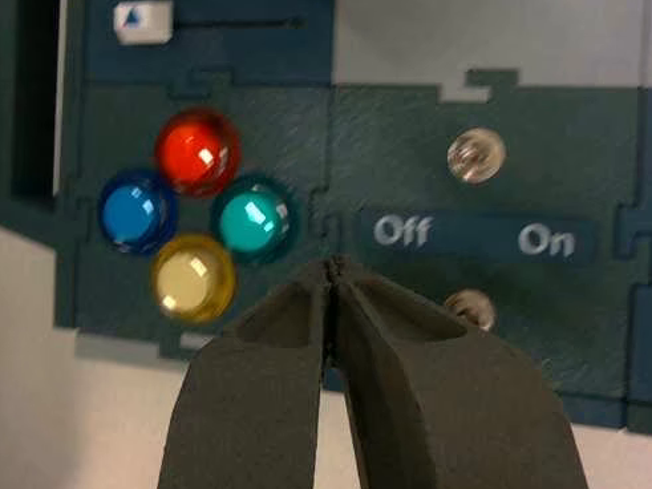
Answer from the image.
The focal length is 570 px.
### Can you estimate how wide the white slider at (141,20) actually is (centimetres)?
About 2.1 centimetres.

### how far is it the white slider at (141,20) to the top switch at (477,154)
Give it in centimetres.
About 12.7 centimetres.

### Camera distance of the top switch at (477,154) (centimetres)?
About 18.9 centimetres.

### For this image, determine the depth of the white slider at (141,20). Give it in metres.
About 0.204 metres.

